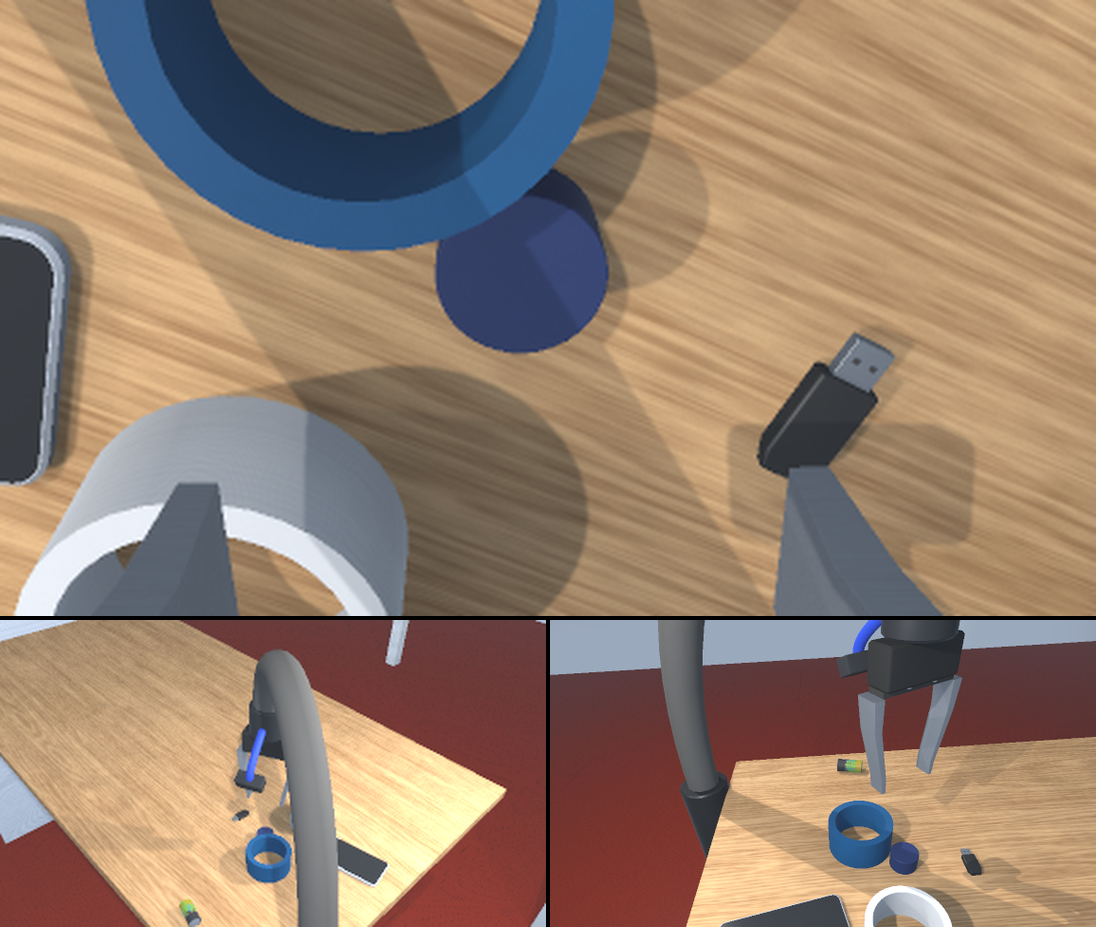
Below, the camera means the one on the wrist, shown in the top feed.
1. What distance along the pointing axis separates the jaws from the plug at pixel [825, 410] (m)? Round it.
0.14
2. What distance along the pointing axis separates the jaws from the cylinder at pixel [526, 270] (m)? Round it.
0.12
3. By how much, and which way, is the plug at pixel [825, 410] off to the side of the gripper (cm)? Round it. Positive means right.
9
